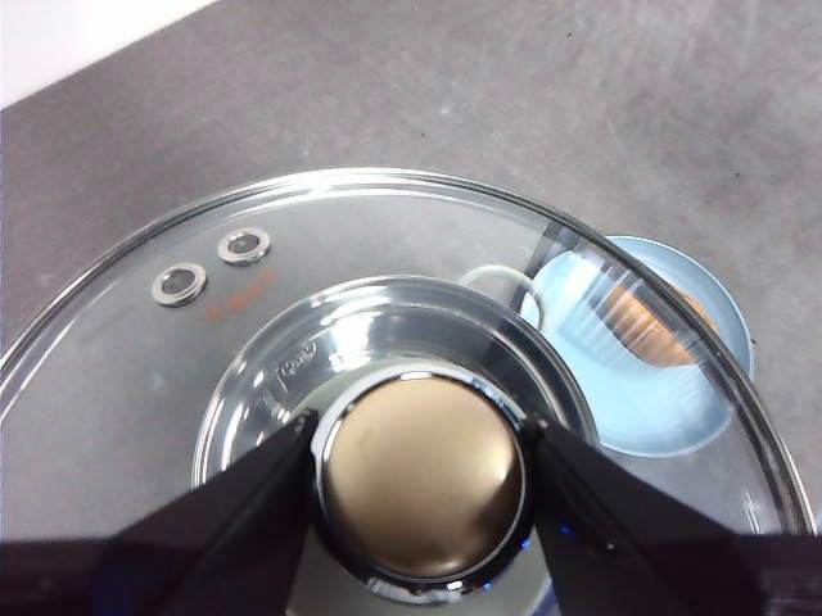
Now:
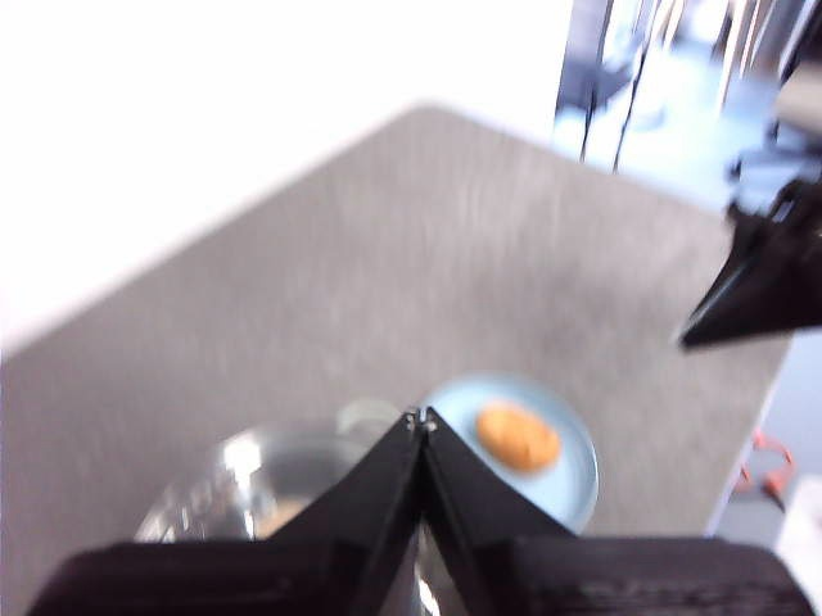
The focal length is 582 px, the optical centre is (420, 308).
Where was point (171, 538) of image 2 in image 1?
[257, 382]
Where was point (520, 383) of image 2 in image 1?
[674, 244]
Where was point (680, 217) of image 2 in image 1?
out of view
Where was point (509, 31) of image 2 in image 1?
out of view
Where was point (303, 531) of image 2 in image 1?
on the gripper
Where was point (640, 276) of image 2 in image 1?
out of view
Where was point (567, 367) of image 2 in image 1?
[730, 233]
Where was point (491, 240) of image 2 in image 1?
[660, 39]
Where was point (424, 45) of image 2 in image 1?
out of view
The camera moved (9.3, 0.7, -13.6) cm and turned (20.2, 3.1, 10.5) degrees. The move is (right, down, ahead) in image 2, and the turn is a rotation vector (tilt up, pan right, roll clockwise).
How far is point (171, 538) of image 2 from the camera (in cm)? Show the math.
Match in image 1: (257, 382)
Lens distortion: small
Without the rotation = (257, 382) rotated by (-20.2, -3.1, -10.5) degrees = (238, 651)
Disparity in y = 651 - 538 = 113 px
Pixels from centre = 651 - 308 = 343 px
Depth = (focal length * move down - pixels from centre * move ahead) / disparity = (582 * 0.7 - 343 * (-13.6)) / 113 = (407.4 - (-4664.8)) / 113 = 5072.2 / 113 = 44.9 cm
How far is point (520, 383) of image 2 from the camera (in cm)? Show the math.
Match in image 1: (674, 244)
Lens distortion: small
Without the rotation = (674, 244) rotated by (-20.2, -3.1, -10.5) degrees = (643, 408)
Disparity in x = 643 - 520 = 123 px
Pixels from centre = 643 - 420 = 223 px
Depth = (focal length * move right - pixels from centre * move ahead) / disparity = (582 * 9.3 - 223 * (-13.6)) / 123 = (5412.6 - (-3032.8)) / 123 = 8445.4 / 123 = 68.7 cm
